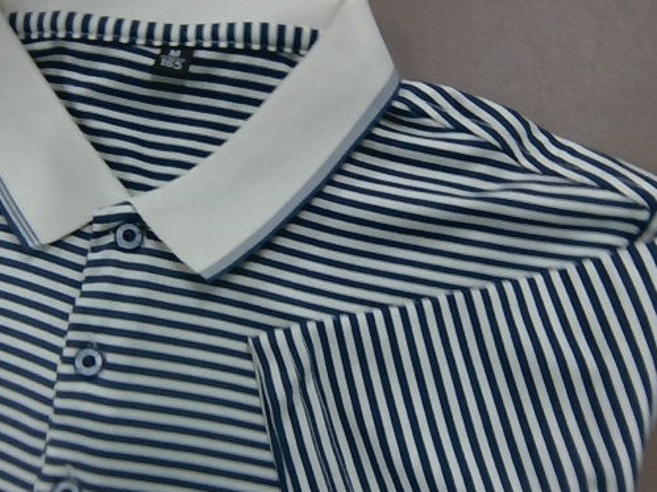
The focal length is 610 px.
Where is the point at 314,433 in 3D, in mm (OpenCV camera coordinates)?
(-5, 69, 224)

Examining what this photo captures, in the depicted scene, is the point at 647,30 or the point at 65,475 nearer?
the point at 65,475

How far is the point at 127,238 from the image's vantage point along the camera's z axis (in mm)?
237

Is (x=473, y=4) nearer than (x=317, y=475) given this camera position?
No

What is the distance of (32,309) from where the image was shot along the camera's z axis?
23.5 centimetres

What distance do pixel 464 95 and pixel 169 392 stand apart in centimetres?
16.1

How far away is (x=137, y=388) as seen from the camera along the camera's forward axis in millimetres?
226

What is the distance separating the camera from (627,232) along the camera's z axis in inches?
9.14

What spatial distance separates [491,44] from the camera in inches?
9.95

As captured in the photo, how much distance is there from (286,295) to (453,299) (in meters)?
0.06

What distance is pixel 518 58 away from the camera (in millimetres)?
251

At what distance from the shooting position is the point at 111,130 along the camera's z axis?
0.817ft

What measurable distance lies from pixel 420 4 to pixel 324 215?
0.10m

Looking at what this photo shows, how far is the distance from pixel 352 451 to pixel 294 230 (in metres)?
0.09

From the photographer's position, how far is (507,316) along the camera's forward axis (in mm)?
228

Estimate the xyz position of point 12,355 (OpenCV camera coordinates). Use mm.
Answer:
(-120, 42, 230)

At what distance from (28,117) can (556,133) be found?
21.4 centimetres

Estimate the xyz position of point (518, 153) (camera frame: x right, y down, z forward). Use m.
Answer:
(0.074, -0.036, 0.239)

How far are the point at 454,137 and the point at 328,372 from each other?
0.340ft

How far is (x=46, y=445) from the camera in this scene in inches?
8.75
